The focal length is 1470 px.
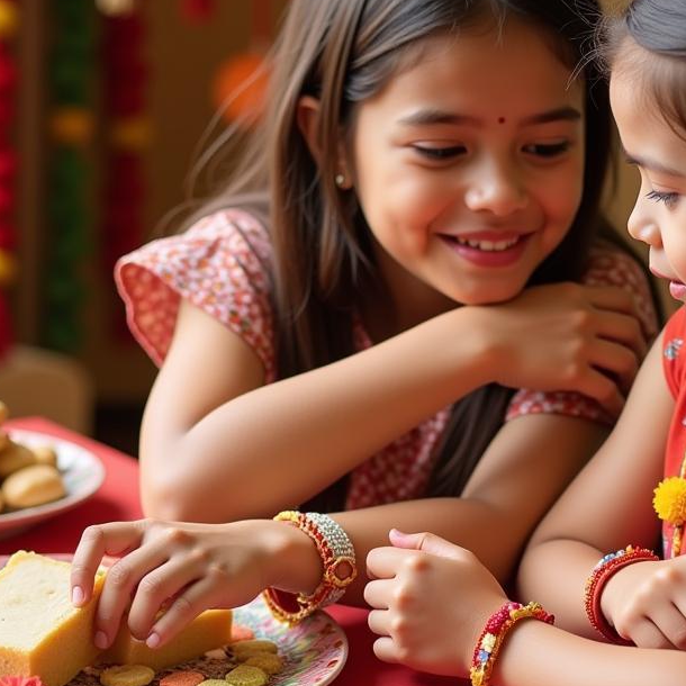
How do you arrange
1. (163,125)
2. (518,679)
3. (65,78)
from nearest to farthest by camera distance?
1. (518,679)
2. (65,78)
3. (163,125)

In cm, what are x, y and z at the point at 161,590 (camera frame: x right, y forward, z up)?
(-13, 104, -18)

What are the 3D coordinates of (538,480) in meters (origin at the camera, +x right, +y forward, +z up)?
(0.18, 1.35, -0.13)

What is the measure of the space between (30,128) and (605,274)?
2.15 metres

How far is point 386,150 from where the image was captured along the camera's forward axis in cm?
142

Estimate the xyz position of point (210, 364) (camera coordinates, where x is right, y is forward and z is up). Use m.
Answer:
(-0.13, 1.48, -0.02)

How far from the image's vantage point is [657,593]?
1014mm

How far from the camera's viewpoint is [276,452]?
1.36 meters

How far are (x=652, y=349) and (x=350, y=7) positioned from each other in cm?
47

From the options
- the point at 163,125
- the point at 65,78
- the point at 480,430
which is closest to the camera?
the point at 480,430

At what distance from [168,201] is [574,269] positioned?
8.91 ft

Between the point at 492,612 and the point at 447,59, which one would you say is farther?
the point at 447,59

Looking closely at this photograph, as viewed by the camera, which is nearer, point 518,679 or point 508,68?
point 518,679

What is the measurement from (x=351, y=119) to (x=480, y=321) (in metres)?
0.25

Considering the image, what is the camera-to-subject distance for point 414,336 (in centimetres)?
141

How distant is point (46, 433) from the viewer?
1.68 metres

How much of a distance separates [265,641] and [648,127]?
0.47 metres

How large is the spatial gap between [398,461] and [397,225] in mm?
286

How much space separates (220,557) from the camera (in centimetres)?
110

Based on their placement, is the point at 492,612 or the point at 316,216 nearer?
the point at 492,612

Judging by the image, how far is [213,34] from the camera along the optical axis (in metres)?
4.07

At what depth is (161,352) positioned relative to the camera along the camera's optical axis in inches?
65.7

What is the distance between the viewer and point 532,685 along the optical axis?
3.25 ft
